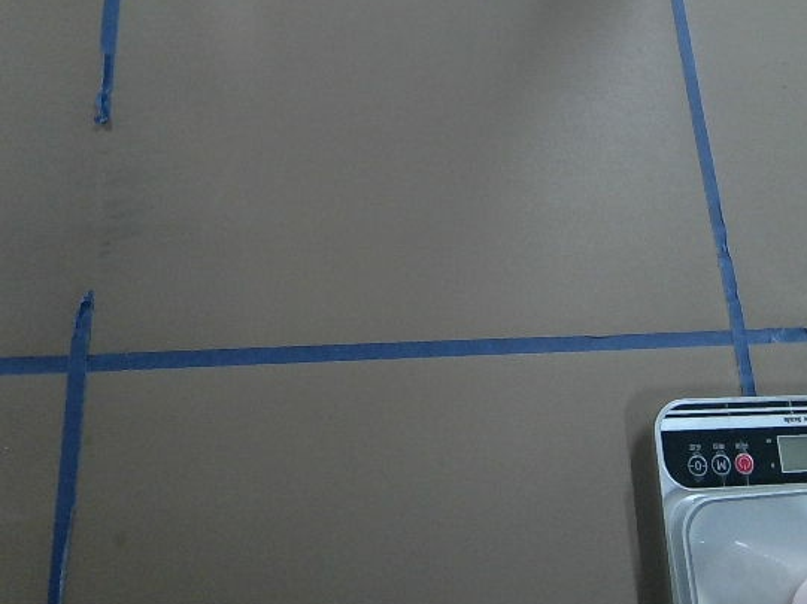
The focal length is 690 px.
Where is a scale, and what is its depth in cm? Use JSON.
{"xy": [777, 491], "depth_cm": 39.9}
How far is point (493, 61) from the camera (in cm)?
48.5
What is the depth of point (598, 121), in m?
0.48
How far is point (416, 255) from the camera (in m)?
0.44
